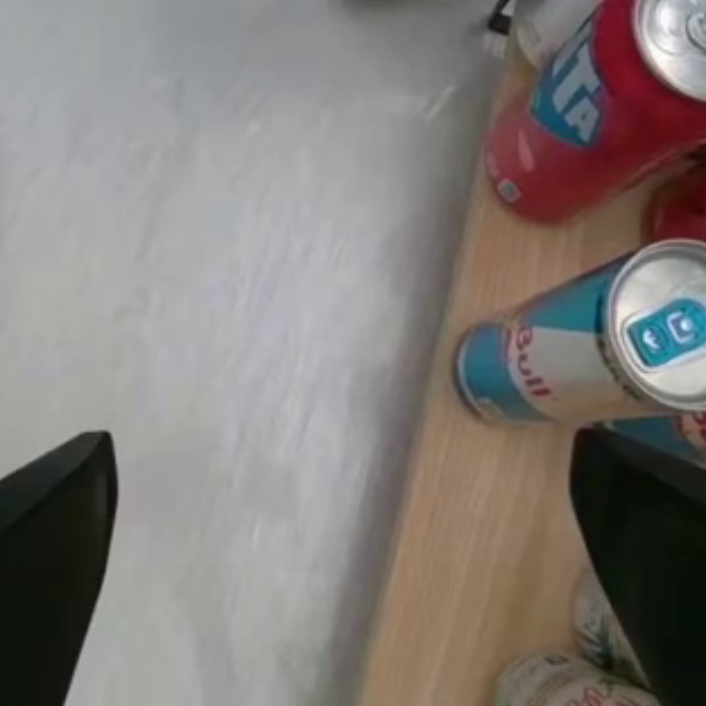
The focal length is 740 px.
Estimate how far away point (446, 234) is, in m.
0.395
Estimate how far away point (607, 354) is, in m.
0.215
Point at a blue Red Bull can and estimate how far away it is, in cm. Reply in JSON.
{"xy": [632, 345], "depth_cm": 21.3}
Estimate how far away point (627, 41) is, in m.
0.241
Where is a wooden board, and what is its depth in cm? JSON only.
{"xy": [487, 560], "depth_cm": 33.0}
